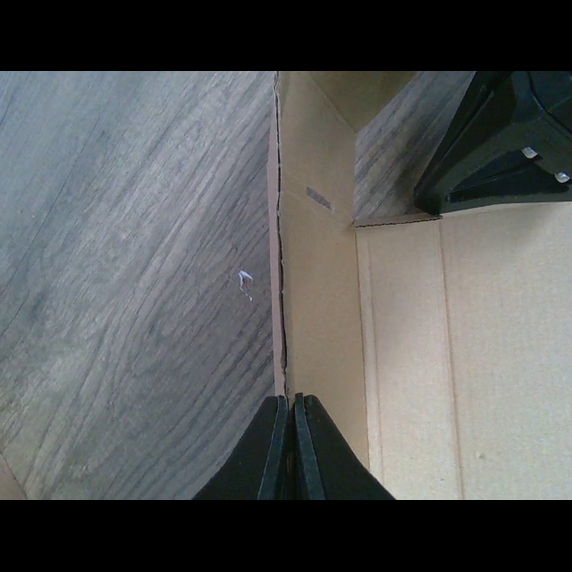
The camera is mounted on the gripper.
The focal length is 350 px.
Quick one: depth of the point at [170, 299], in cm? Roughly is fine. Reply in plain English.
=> Its depth is about 28 centimeters.
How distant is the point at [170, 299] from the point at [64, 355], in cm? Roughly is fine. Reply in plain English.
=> Looks like 13 centimeters.
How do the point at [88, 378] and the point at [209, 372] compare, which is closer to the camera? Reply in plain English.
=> The nearer one is the point at [209, 372].
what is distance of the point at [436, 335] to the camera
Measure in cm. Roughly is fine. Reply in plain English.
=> Approximately 20 centimeters.
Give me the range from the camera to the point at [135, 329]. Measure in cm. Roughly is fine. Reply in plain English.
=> Close to 29 centimeters.
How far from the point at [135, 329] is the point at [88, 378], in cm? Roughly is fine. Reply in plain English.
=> Close to 7 centimeters.
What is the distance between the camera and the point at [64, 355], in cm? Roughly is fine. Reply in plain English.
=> Close to 32 centimeters.
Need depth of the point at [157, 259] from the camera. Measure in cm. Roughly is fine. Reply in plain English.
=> Maybe 28 centimeters.
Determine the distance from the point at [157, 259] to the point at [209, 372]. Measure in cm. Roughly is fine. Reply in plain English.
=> My estimate is 10 centimeters.
